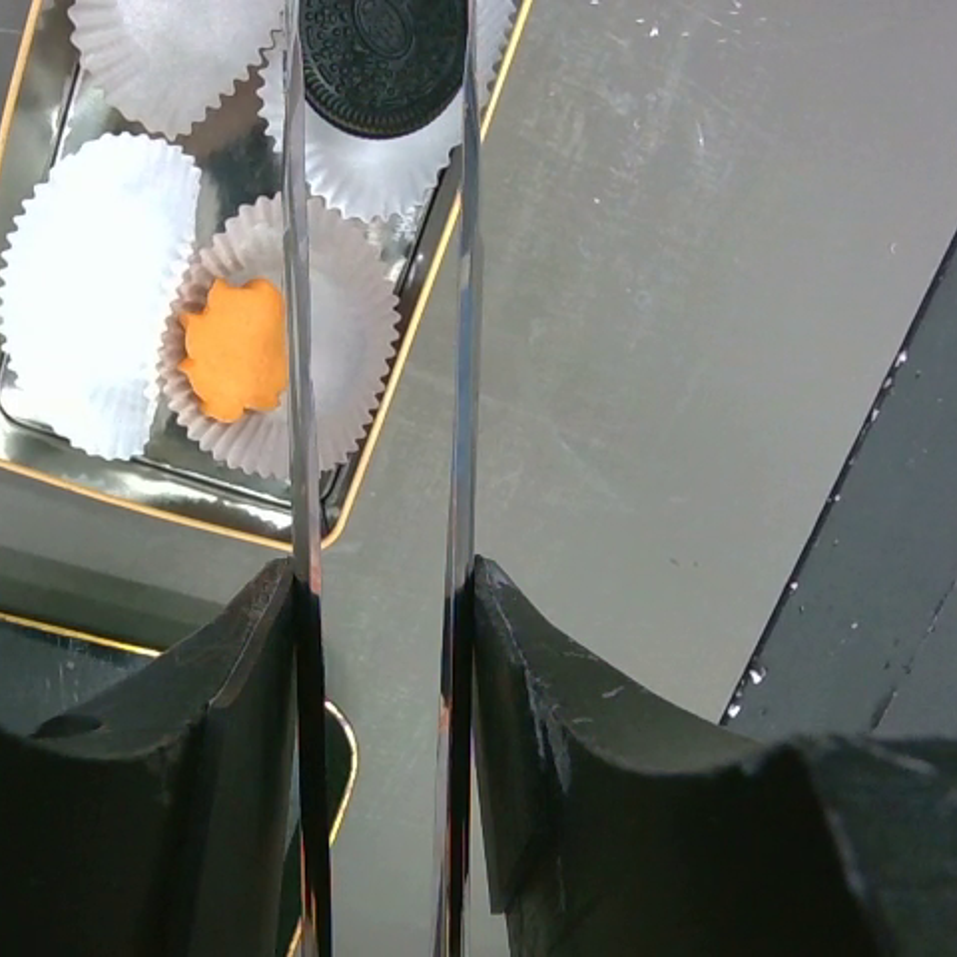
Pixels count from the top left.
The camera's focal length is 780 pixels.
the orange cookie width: 2.9 cm.
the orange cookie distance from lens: 23.0 cm.
